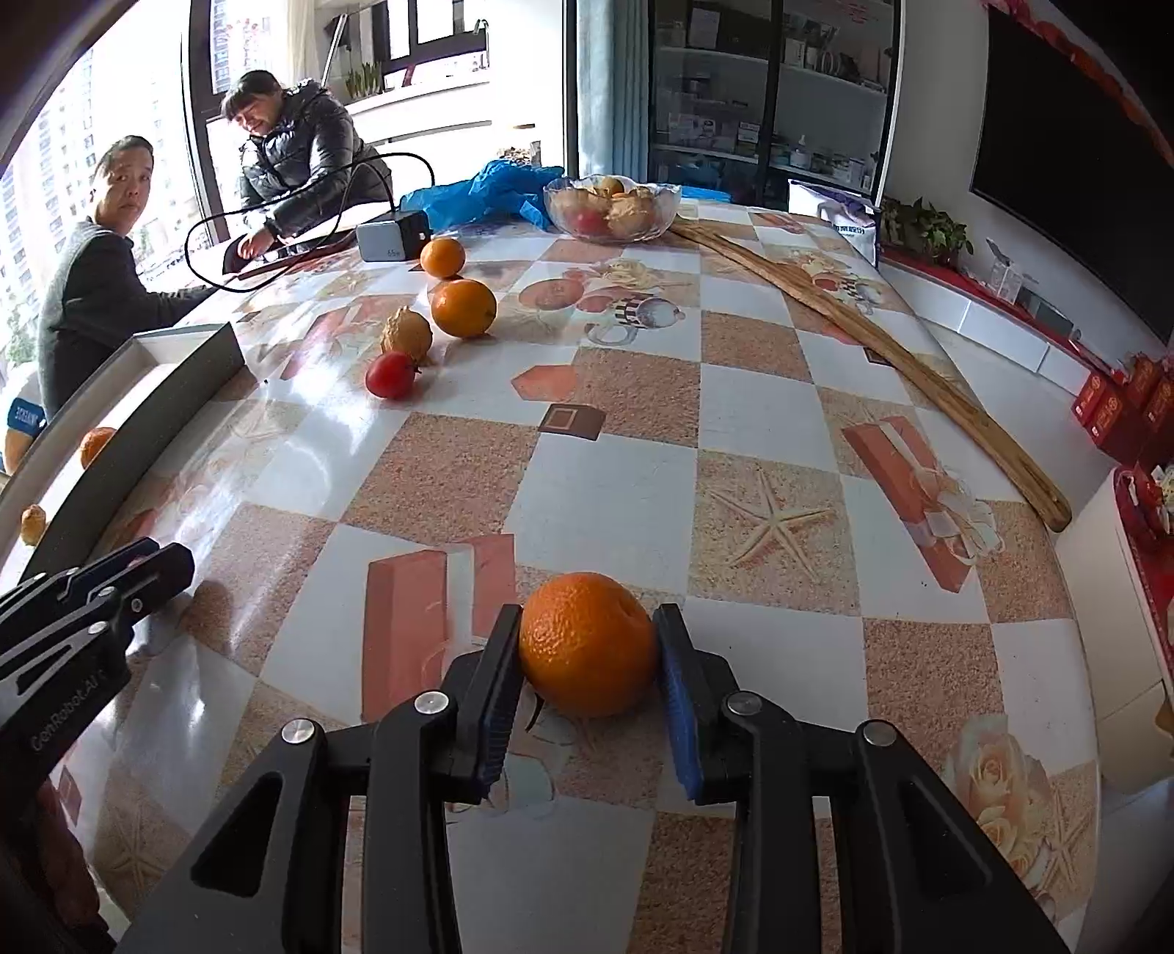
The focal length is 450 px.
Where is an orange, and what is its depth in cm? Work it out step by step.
Pixel: (588, 644)
Opposite edges: (518, 648), (656, 642)
Span in pixels = √((656 − 518)² + (648 − 642)²) = 138 px
Actual span ≈ 3.1 cm
Depth = focal length × actual span ÷ span in pixels = 450 × 3.1 ÷ 138 = 10.1 cm
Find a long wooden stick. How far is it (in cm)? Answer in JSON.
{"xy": [844, 323], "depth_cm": 24.3}
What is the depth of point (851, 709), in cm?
10.7
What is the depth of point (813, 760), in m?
0.063
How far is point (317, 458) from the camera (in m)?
0.172
